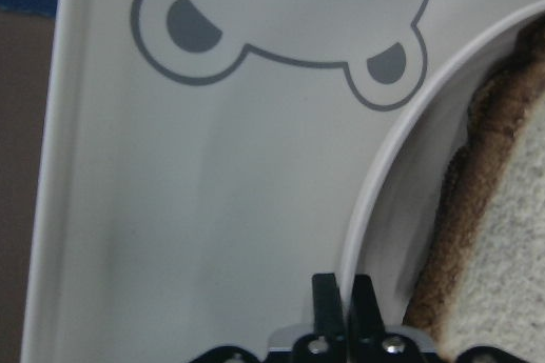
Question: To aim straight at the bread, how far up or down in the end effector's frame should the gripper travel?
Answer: 10 mm up

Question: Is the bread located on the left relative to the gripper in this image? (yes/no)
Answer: no

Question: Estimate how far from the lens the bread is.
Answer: 162 mm

